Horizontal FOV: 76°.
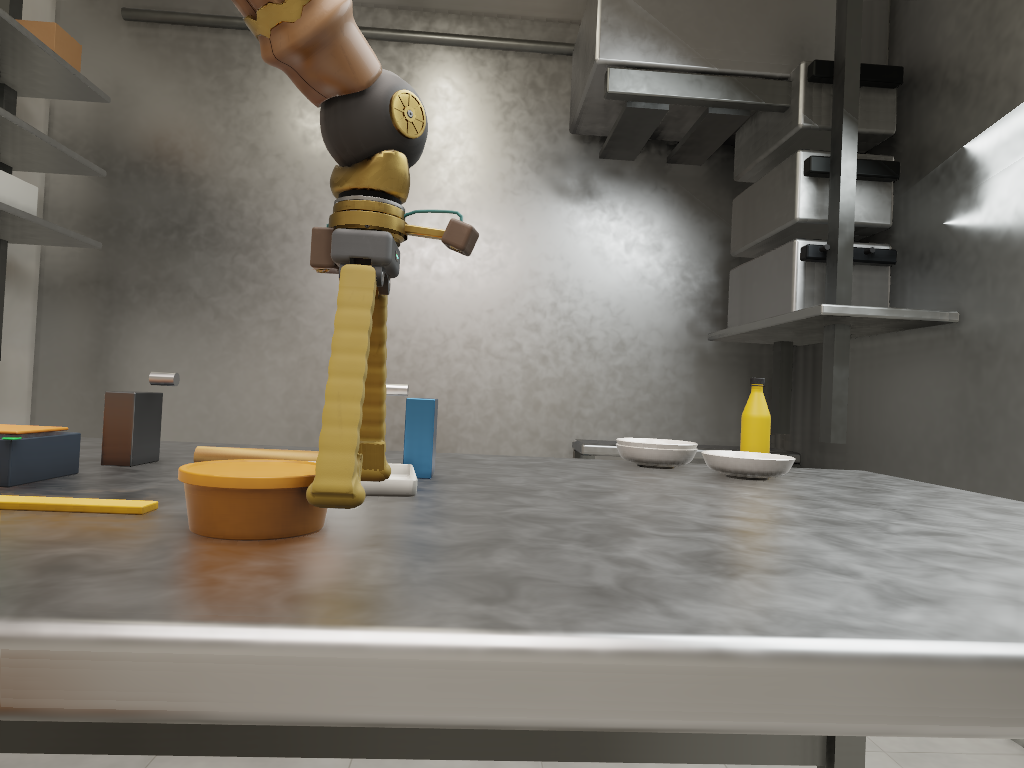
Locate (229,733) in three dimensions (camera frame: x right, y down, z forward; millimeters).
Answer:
(-521, 645, 1203)

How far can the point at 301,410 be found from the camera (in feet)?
11.030

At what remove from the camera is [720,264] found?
3.504m

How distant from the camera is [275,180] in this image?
3373 mm

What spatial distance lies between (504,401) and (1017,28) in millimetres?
2459

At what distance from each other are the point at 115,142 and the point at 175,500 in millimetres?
3447

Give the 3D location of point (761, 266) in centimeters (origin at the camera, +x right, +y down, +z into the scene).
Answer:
(110.9, -52.2, 289.7)

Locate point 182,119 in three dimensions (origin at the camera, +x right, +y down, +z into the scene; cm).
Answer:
(-169.4, -136.0, 335.0)

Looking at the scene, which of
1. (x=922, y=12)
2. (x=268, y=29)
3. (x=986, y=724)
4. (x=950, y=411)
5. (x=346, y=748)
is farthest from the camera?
(x=922, y=12)

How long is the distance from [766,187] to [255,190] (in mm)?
2502

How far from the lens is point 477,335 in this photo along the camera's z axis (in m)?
3.421

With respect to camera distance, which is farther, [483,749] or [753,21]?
[753,21]

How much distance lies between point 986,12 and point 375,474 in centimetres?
271.4

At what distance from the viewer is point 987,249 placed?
2.164 m

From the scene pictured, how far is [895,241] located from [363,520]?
2.754 m

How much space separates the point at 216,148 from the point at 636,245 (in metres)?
2.241

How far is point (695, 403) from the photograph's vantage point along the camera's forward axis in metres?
3.483

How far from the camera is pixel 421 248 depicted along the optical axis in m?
3.411

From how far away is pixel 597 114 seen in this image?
3.152 meters

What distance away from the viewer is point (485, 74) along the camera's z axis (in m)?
3.446

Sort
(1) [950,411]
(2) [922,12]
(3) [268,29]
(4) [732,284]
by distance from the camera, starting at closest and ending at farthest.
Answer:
(3) [268,29]
(1) [950,411]
(2) [922,12]
(4) [732,284]

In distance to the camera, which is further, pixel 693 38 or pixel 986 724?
pixel 693 38
